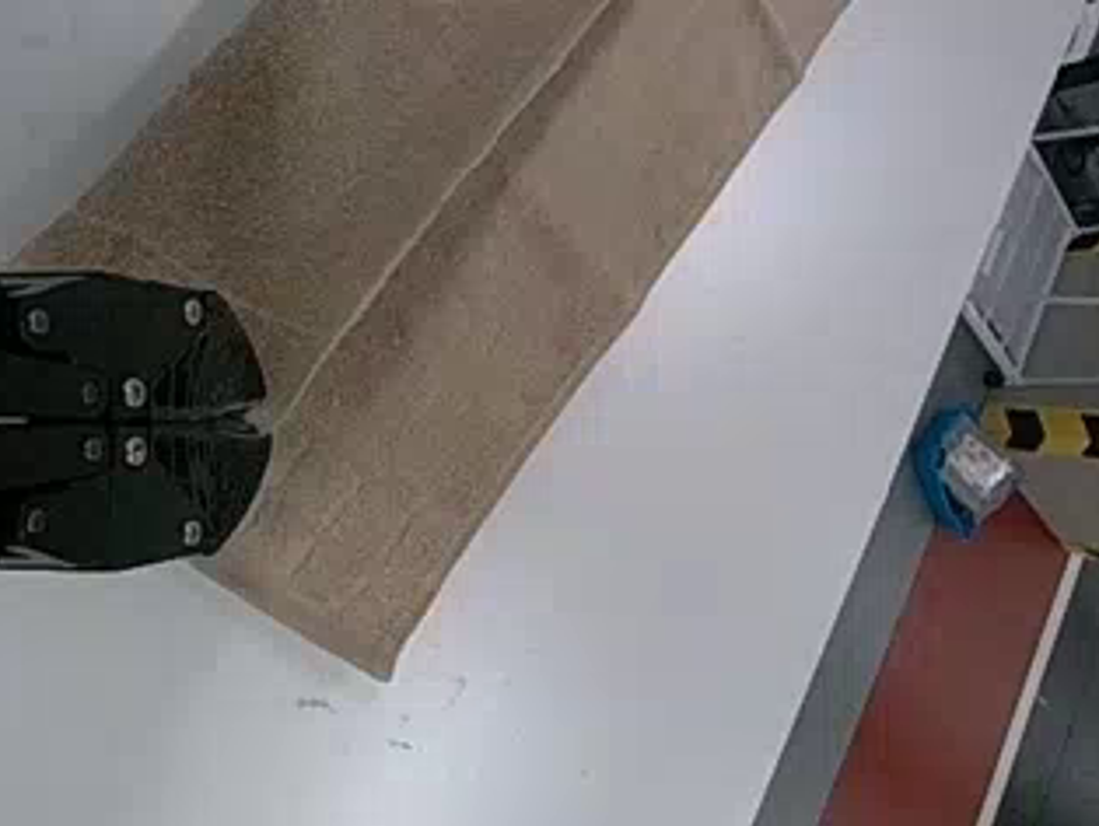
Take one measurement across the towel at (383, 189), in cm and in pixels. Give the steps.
Real size ≈ 20.8 cm
Endpoints: (201, 63), (606, 344)
Apparent size = √((606 − 201)² + (344 − 63)²) = 493 px
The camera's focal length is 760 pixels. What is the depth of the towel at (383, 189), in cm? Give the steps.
Depth = focal length × real size / apparent size = 760 × 20.8 / 493 = 32.1 cm
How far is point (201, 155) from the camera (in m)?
0.257
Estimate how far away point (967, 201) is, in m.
0.568
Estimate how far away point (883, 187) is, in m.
0.509
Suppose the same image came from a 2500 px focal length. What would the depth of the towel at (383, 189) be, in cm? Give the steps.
Depth = focal length × real size / apparent size = 2500 × 20.8 / 493 = 105.5 cm
